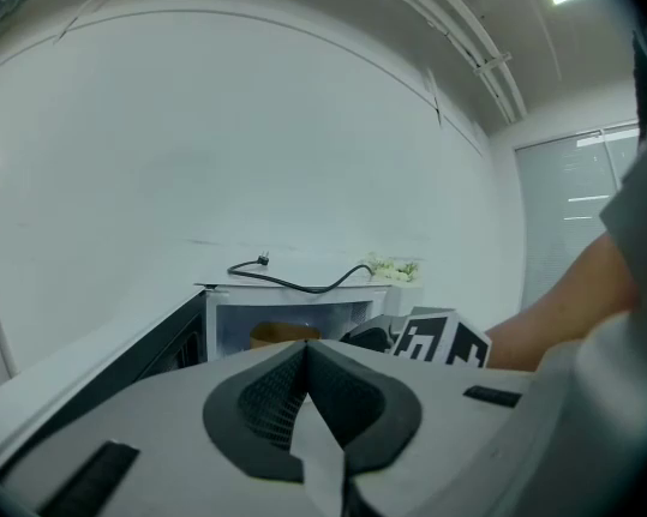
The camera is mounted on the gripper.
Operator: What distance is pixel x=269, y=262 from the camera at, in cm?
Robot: 57.4 cm
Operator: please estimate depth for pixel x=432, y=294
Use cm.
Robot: 100.8 cm
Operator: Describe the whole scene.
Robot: A gripper with dark, textured jaws points toward a white box-like unit with an open front, which has a brownish-yellow object inside and a black cable with a plug lying on top. To the right, a person's arm reaches in near a second gripper-like device with a black-and-white square marker. Behind them are a plain white wall, pipes along the ceiling and a window or glass panel.
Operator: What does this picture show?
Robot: It shows a gripper's view of an open-fronted white unit with a black cable on top, in a white room with a person's arm at the right.
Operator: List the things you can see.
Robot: gripper jaws, white open-fronted unit, black cable with plug, brownish-yellow object, pale green leafy-looking item, black-and-white marker, person's arm, white wall, ceiling pipes
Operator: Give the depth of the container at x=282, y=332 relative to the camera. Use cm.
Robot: 48.9 cm
